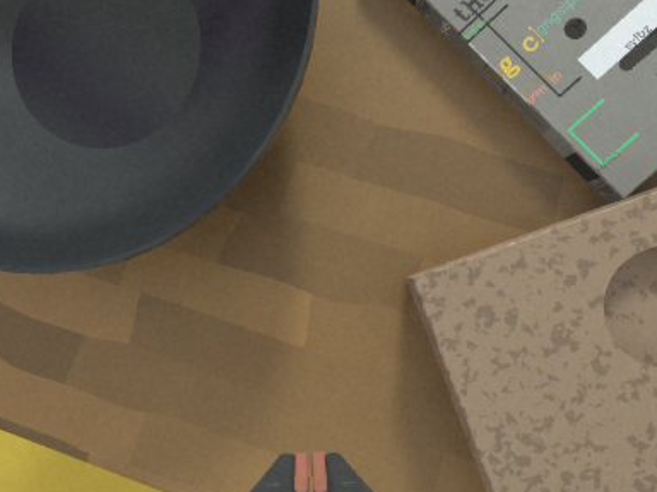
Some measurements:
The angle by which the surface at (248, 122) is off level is 37°.
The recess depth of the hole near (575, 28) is 0.2 in.
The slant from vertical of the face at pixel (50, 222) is 54°.
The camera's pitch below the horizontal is 86°.
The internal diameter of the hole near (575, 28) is 0.3 in.
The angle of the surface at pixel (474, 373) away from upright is 90°.
